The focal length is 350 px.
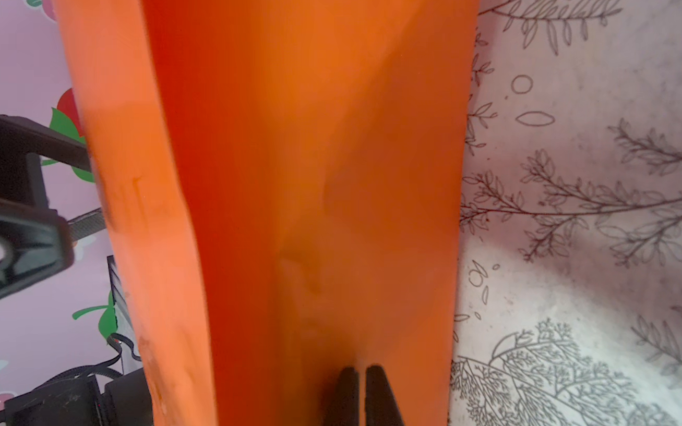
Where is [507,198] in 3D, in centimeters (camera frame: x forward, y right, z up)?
(11.9, 5.9, 0.5)

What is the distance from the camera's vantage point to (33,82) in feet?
1.80

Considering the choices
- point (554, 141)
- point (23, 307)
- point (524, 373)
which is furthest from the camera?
point (23, 307)

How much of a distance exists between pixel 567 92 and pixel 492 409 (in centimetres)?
11.3

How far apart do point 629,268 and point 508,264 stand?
3.5 centimetres

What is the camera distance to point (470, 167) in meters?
0.13

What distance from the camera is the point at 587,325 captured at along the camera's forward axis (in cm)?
10.8

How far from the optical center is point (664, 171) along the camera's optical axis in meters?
0.09

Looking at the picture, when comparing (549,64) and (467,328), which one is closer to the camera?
(549,64)

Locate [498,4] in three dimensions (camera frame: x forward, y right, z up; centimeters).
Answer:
(11.0, 5.2, 6.5)

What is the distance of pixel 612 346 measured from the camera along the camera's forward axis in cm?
10.4

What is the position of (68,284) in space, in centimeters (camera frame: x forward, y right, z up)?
(64.8, -47.0, -11.3)

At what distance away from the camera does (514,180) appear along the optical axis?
0.12 meters

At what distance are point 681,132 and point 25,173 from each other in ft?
0.75

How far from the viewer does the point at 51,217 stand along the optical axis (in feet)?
0.36

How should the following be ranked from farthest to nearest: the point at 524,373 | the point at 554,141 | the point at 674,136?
the point at 524,373
the point at 554,141
the point at 674,136

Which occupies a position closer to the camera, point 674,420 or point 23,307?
point 674,420

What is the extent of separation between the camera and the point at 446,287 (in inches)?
5.17

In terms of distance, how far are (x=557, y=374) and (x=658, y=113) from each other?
82mm

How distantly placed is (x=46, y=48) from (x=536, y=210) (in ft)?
2.33

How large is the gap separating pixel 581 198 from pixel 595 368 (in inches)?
2.00

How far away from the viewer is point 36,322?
630 mm

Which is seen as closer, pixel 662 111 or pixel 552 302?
pixel 662 111
